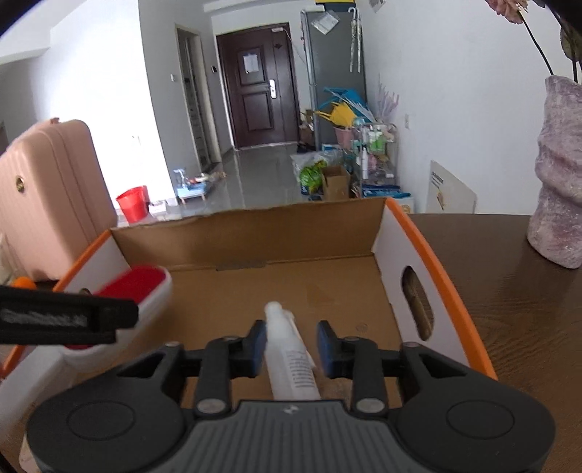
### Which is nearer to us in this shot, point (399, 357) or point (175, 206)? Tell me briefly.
Looks like point (399, 357).

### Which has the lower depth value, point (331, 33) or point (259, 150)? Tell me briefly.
It's point (331, 33).

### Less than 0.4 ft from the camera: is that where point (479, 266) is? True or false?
False.

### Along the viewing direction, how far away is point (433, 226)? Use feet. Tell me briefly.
Somewhere near 1.1 ft.

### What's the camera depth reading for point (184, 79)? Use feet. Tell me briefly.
Somewhere near 8.4 ft.

